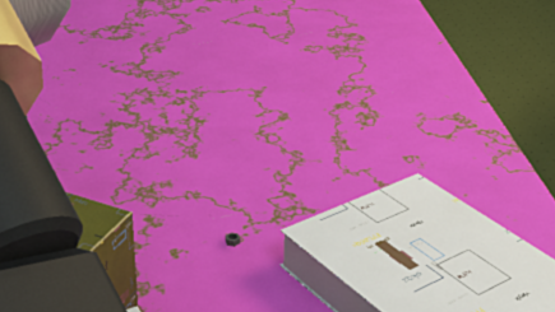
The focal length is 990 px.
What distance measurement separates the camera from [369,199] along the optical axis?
70.1 centimetres

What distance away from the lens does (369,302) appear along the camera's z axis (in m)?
0.61

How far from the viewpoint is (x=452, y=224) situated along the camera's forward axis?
0.68 metres

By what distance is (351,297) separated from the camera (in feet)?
2.05

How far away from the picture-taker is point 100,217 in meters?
0.59

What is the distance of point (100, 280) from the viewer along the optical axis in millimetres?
306

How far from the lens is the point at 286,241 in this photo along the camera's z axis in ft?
2.19
